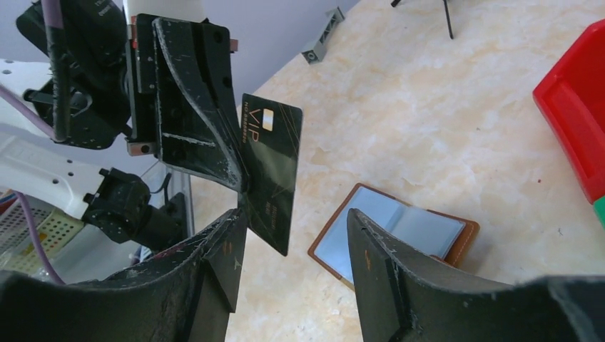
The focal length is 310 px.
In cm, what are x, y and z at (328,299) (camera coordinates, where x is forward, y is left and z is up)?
(31.1, -2.6, -12.8)

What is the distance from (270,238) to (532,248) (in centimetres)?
20.7

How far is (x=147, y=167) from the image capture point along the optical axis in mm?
780

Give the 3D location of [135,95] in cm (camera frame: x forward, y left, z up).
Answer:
(21.5, 11.7, 5.5)

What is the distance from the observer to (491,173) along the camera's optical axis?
0.951ft

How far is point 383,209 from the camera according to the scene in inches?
12.75

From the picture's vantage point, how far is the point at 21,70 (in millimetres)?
298

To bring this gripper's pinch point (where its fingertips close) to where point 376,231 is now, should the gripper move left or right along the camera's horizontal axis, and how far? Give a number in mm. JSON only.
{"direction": "right", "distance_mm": 30}

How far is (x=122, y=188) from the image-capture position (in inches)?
17.65

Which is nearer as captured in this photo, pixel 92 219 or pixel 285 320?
pixel 285 320

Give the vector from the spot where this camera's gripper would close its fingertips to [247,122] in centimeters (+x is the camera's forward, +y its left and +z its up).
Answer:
(3.5, 2.9, 5.0)

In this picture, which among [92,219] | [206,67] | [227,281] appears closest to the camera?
[227,281]

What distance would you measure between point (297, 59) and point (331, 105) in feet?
0.737

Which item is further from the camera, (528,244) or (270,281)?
(270,281)

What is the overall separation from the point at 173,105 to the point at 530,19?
41.9 cm

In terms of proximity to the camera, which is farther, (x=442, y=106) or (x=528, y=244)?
(x=442, y=106)

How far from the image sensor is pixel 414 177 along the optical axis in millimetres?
335

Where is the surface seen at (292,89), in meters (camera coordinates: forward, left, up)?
(0.603, 0.021, 0.164)

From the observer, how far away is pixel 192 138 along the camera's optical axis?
8.27 inches

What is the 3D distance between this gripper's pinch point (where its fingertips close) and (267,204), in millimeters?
36

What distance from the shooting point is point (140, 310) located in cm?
5.2

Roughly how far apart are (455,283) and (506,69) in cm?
37.5

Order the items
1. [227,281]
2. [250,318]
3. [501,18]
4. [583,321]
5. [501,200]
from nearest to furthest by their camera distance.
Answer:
[583,321] → [227,281] → [501,200] → [250,318] → [501,18]

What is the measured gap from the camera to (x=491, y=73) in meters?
0.356

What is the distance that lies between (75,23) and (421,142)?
13.50 inches

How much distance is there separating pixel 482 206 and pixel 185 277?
0.281 m

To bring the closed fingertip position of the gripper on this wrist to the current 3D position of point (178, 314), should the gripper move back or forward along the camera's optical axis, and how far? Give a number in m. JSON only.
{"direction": "back", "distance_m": 0.081}
